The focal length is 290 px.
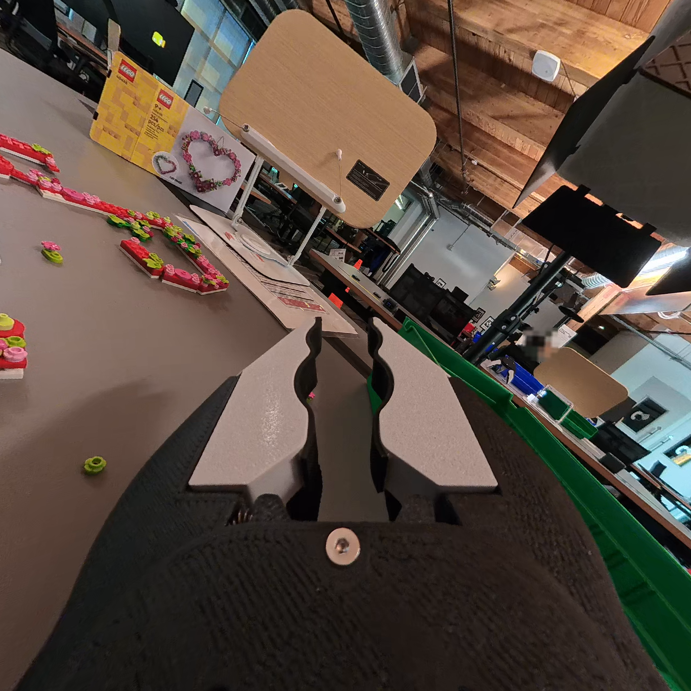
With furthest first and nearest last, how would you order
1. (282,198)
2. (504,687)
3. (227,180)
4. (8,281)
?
(282,198), (227,180), (8,281), (504,687)

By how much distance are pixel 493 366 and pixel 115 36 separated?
13.724 ft

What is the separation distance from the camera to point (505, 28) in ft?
8.783

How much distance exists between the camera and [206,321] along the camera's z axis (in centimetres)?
27.8

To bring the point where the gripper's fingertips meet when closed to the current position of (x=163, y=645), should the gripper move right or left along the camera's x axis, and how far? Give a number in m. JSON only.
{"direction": "left", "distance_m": 0.025}

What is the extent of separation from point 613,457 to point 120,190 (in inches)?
79.72

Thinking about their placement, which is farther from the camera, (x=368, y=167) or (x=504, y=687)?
(x=368, y=167)

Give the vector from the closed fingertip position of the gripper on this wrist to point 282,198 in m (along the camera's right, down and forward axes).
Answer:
(-1.053, -2.433, 4.683)

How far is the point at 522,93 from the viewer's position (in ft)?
11.994

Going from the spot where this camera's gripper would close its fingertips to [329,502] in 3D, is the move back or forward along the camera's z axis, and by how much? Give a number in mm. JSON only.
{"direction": "forward", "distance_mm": 45}

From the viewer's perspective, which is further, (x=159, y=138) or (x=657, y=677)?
(x=159, y=138)

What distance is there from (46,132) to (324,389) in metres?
0.523

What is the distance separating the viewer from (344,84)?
500 millimetres

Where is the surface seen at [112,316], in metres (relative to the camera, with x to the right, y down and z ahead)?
(-0.169, -0.021, 0.210)

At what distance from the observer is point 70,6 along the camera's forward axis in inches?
151.37

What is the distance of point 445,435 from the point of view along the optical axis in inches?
2.94

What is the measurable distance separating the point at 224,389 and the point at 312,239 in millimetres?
5122

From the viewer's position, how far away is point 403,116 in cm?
50.8

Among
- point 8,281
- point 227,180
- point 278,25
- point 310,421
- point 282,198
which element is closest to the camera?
point 310,421

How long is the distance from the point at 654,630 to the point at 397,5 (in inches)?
222.10

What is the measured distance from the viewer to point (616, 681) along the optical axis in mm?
38

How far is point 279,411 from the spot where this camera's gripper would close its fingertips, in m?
0.080

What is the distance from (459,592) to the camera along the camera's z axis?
45 mm

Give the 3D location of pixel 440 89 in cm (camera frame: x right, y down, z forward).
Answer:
(135.5, -364.9, 412.6)

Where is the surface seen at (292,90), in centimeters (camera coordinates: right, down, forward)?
(-9.1, -43.7, 49.7)

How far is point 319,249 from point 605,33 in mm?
3779

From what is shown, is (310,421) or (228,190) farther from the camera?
(228,190)
